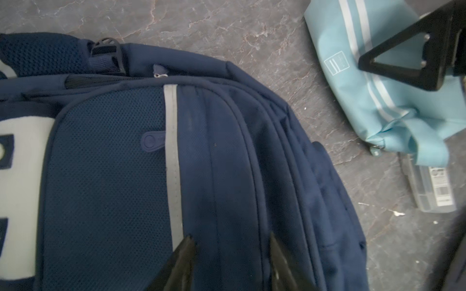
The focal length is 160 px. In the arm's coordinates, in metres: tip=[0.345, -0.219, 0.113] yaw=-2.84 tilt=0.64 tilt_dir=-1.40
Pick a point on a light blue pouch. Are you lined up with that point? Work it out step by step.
Light blue pouch: pixel (405, 118)
Where the gripper would land if lowered vertically: (221, 208)
Error right in the picture: about 0.219 m
Error up in the picture: about 0.098 m
Picture right, in the arm's axes = (cos(yaw), sin(yaw)) = (cos(-2.84), sin(-2.84)) = (-0.955, -0.297)
Picture up, in the arm's axes = (-sin(yaw), cos(yaw)) = (0.297, -0.955)
Move = error right * picture right + error up * picture up = 0.219 * (-0.955, -0.297) + 0.098 * (0.297, -0.955) = (-0.180, -0.159) m
Goal = tip + move = (0.345, -0.219) + (-0.180, -0.159) = (0.165, -0.378) m
Distance to move = sqrt((-0.180)^2 + (-0.159)^2) = 0.240 m
Lined up (within 0.02 m)? 0.240 >= 0.02, so no
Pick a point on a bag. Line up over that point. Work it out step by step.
Bag: pixel (139, 161)
Where the gripper would land if lowered vertically: (221, 208)
Error right in the picture: about -0.063 m
Error up in the picture: about 0.046 m
Picture right, in the arm's axes = (cos(yaw), sin(yaw)) = (cos(-2.84), sin(-2.84)) = (-0.955, -0.297)
Picture up, in the arm's axes = (-sin(yaw), cos(yaw)) = (0.297, -0.955)
Move = error right * picture right + error up * picture up = -0.063 * (-0.955, -0.297) + 0.046 * (0.297, -0.955) = (0.074, -0.025) m
Goal = tip + move = (0.345, -0.219) + (0.074, -0.025) = (0.419, -0.244) m
Distance to move = sqrt(0.074^2 + (-0.025)^2) = 0.078 m
Lined up already (within 0.02 m)? 0.078 >= 0.02, so no
